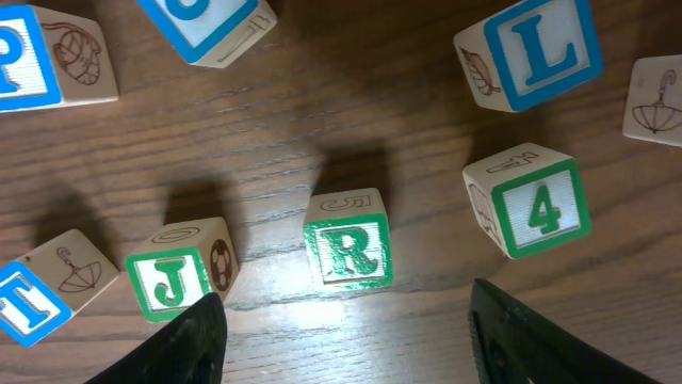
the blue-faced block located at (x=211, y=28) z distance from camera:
104 mm.
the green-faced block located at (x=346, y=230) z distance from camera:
123 mm.
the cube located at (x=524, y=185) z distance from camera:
116 mm.
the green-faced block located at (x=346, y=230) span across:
30 mm.
